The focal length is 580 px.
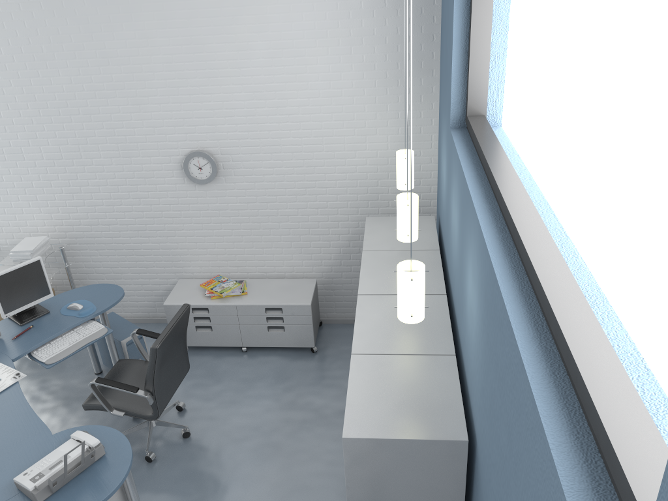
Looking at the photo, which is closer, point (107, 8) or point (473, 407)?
point (473, 407)

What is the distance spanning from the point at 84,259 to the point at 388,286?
307 centimetres

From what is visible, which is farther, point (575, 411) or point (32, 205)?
point (32, 205)

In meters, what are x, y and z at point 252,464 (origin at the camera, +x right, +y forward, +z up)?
(-0.54, 3.82, -1.41)

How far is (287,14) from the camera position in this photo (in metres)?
4.09

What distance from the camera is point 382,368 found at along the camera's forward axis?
9.24 feet

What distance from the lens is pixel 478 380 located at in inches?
91.0

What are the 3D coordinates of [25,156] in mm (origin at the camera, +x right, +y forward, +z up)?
(-2555, 4786, 774)

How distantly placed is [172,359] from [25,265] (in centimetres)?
127

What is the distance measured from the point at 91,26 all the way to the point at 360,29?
1982mm

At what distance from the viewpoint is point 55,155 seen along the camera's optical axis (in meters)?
4.75

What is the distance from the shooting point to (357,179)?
4602mm

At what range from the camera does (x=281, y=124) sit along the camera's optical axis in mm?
4460

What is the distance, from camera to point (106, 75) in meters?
4.41

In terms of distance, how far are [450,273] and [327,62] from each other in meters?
1.83

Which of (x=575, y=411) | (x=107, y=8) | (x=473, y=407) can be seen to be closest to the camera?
(x=575, y=411)

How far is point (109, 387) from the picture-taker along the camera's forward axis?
3594 mm

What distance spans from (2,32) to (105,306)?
86.7 inches

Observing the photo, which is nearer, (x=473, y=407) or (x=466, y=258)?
(x=473, y=407)

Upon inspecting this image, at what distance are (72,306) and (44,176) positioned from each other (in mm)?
1313

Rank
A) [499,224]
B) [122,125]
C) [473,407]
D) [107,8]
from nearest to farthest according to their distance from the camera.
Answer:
[499,224], [473,407], [107,8], [122,125]

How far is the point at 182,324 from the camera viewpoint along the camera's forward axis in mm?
3805

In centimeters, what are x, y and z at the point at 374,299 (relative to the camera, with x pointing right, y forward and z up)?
(23, 339, -29)
